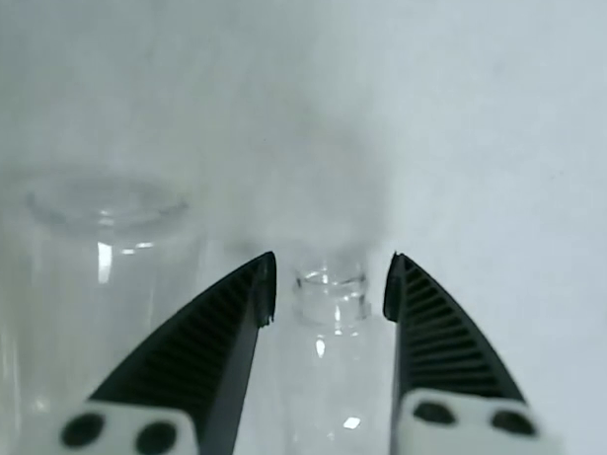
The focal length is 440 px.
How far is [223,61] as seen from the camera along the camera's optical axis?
0.122 metres

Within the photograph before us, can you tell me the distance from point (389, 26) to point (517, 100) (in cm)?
4.6

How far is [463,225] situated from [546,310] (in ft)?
0.164

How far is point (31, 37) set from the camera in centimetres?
11.5

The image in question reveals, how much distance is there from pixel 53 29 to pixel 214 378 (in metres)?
0.096

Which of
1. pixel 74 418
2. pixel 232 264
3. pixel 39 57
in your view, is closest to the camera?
pixel 74 418

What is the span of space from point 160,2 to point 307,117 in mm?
48

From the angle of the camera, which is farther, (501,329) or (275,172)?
(501,329)

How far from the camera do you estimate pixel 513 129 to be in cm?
13.8

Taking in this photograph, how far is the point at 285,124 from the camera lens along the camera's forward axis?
12.9 centimetres

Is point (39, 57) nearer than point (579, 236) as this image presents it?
Yes

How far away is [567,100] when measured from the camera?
0.449 feet

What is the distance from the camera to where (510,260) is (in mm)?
154

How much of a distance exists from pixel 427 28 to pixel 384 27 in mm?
13

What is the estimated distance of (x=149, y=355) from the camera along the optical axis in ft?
0.306

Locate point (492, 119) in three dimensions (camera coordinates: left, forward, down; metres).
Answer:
(-0.058, 0.136, -0.033)

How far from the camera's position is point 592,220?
0.152m

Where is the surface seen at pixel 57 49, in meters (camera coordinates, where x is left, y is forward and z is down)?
(0.064, 0.117, -0.046)

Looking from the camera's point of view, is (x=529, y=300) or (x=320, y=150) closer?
(x=320, y=150)

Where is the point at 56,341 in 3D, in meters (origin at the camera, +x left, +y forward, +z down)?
(0.078, 0.143, 0.036)

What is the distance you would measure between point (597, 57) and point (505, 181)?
4.5cm

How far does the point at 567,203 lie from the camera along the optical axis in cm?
14.9

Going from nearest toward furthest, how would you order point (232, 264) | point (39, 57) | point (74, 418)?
point (74, 418), point (39, 57), point (232, 264)
